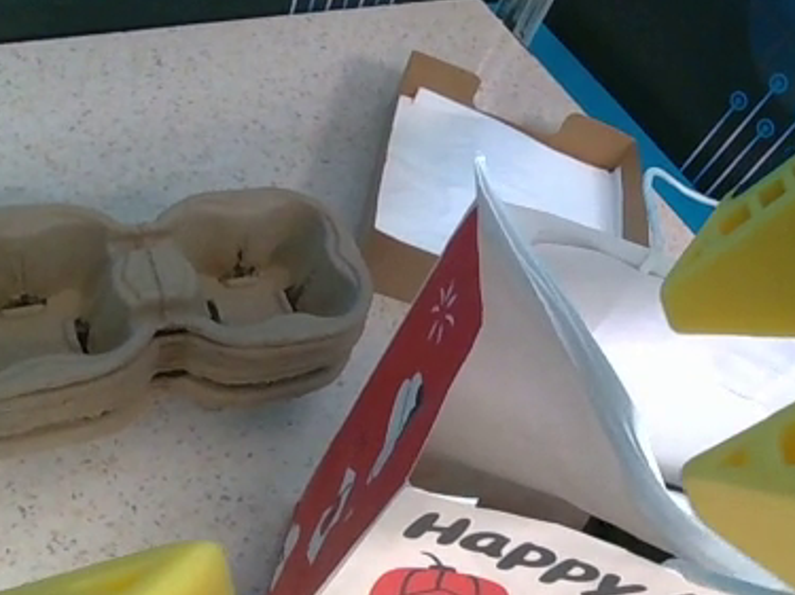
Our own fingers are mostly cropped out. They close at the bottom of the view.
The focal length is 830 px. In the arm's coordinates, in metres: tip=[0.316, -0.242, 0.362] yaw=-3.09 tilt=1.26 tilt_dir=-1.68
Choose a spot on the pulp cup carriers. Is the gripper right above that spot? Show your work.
Pulp cup carriers: at (121, 308)
Where the gripper would land: below the image
Error right in the image ≈ -0.084 m
Error up in the image ≈ 0.212 m
Image right, in the arm's axes = (cos(yaw), sin(yaw)) = (cos(-3.09), sin(-3.09)) = (-0.999, -0.052)
Image up, in the arm's axes = (-sin(yaw), cos(yaw)) = (0.052, -0.999)
Move = error right × image right + error up × image up = -0.084 × (-0.999, -0.052) + 0.212 × (0.052, -0.999) = (0.095, -0.207) m
New position = tip + move = (0.316, -0.242) + (0.095, -0.207) = (0.411, -0.449) m
Length of the move = √(0.095² + (-0.207)²) = 0.228 m
Lined up (within 0.02 m)? 0.228 ≥ 0.02, so no
